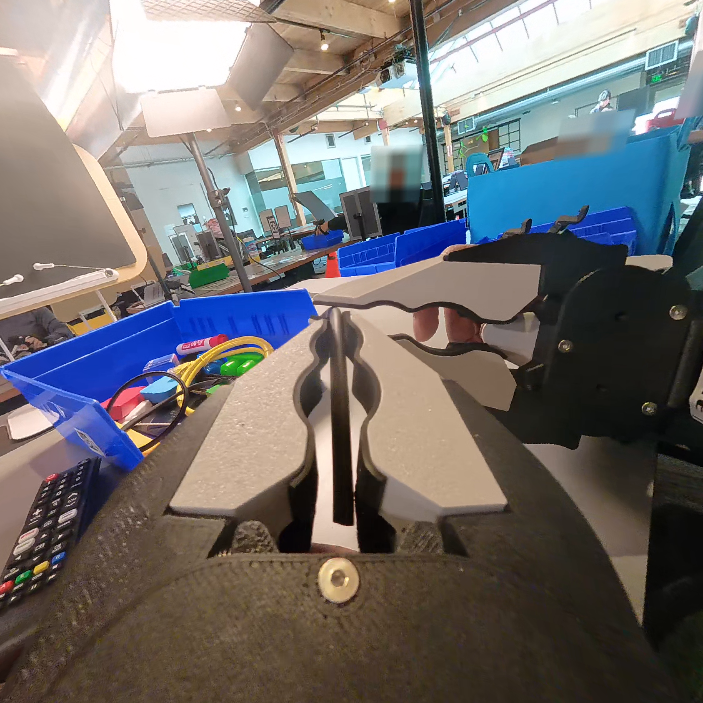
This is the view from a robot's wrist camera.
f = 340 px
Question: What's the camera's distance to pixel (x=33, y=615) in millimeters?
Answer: Approximately 166mm.

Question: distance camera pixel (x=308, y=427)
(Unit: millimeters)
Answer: 81mm from the camera.

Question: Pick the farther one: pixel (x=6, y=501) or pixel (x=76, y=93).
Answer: It would be pixel (x=76, y=93).

